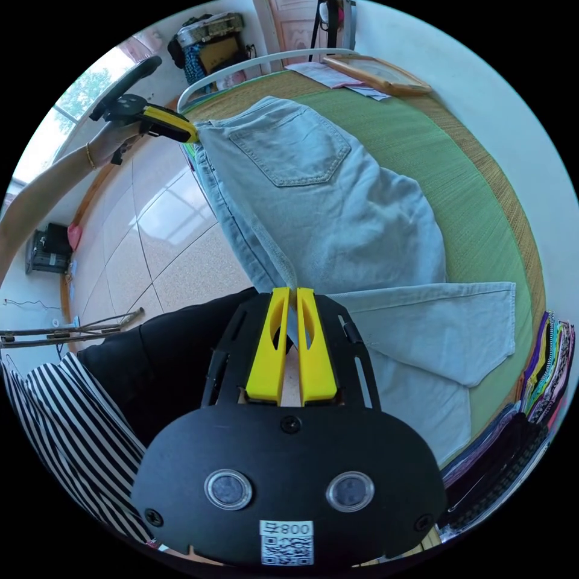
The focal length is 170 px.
Relative to the camera, point (388,228) sits at a depth of 0.295 meters.
Seen from the camera, point (297,155) lies at a depth of 0.314 meters.
Looking at point (321,414) and point (161,172), what sits nearer the lens is point (321,414).
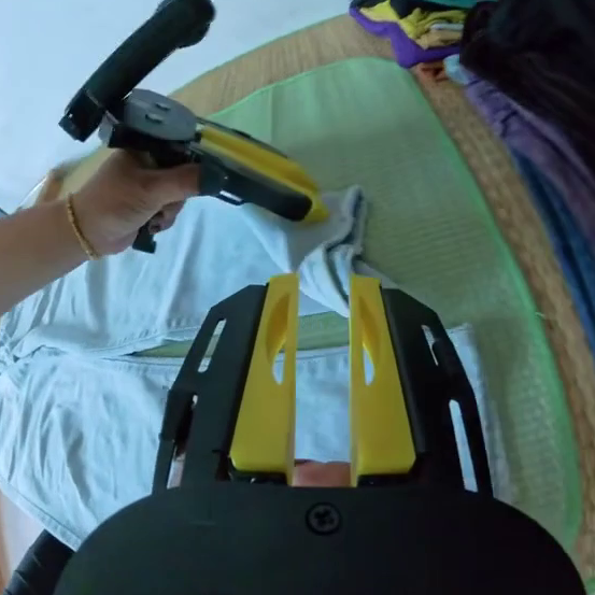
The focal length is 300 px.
Relative to the camera, point (564,475) sits at a depth of 0.162 meters.
Seen from the camera, point (330,178) lies at a depth of 0.389 meters.
Looking at point (90,400) and point (307,68), what sits nearer the lens is point (90,400).
